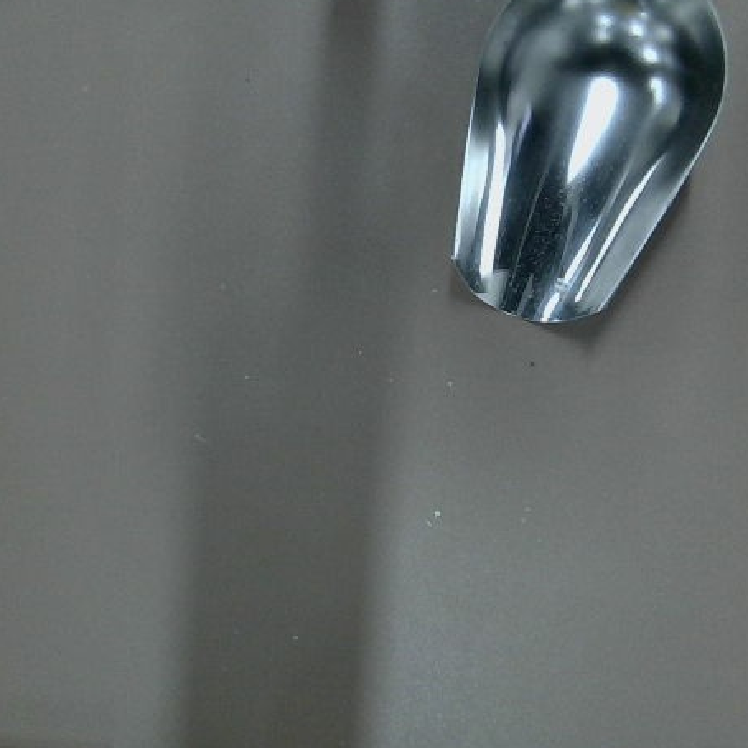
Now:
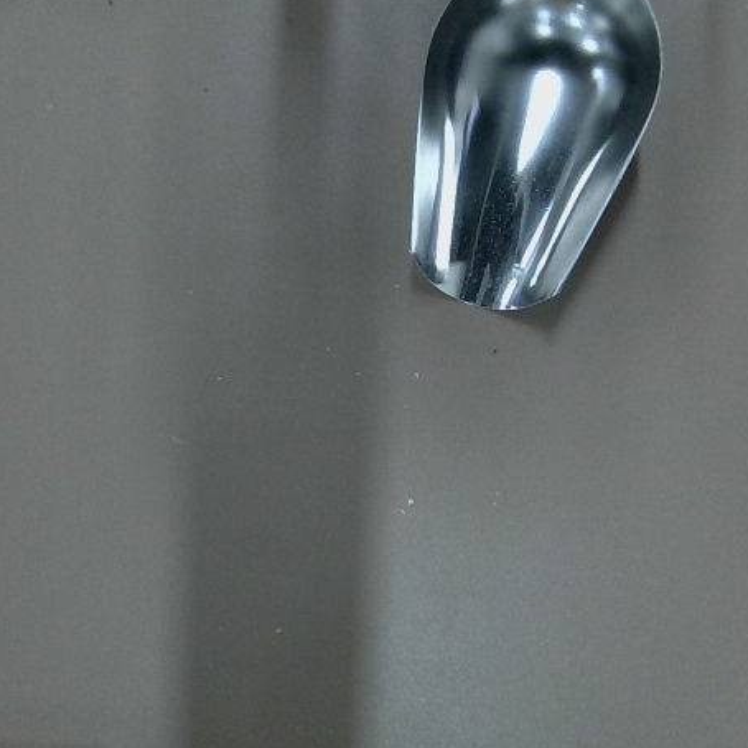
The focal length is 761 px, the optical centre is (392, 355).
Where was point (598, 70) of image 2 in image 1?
[656, 80]
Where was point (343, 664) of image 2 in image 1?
[360, 676]
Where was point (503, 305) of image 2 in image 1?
[545, 317]
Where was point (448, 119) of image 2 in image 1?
[500, 123]
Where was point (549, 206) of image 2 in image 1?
[598, 218]
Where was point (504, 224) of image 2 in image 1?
[549, 234]
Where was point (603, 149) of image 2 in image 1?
[658, 162]
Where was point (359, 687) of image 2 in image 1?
[375, 700]
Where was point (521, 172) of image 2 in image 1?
[571, 181]
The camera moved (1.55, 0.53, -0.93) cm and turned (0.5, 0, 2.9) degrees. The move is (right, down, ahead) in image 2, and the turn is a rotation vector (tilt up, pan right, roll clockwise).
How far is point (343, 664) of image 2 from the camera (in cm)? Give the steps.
In image 1: (360, 676)
Lens distortion: small
With the camera's turn undone = (360, 676) rotated by (-0.5, 0, -2.9) degrees = (376, 685)
Disparity in x = 376 − 343 = 33 px
Pixels from centre = 376 − 392 = -16 px
Depth = (focal length × move right − pixels from centre × move ahead) / disparity = (761 × 1.55 − (-16) × (-0.93)) / 33 = (1179.55 − 14.88) / 33 = 1164.67 / 33 = 35.3 cm
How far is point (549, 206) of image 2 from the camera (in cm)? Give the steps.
In image 1: (598, 218)
Lens distortion: small
With the camera's turn undone = (598, 218) rotated by (-0.5, 0, -2.9) degrees = (591, 215)
Disparity in x = 591 − 549 = 42 px
Pixels from centre = 591 − 392 = 199 px
Depth = (focal length × move right − pixels from centre × move ahead) / disparity = (761 × 1.55 − 199 × (-0.93)) / 42 = (1179.55 − (-185.07)) / 42 = 1364.62 / 42 = 32.5 cm
